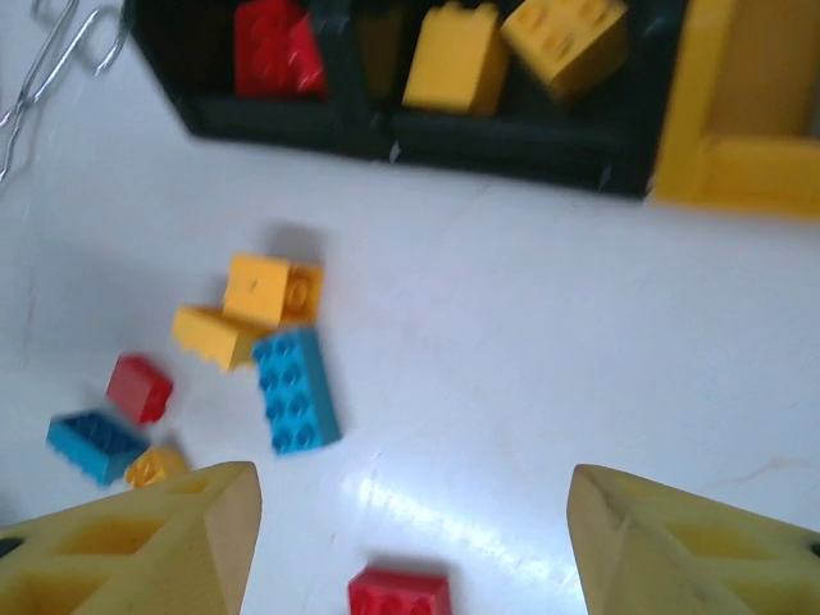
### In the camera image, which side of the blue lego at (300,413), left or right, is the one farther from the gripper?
Left

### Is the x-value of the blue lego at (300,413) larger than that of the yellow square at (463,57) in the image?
No

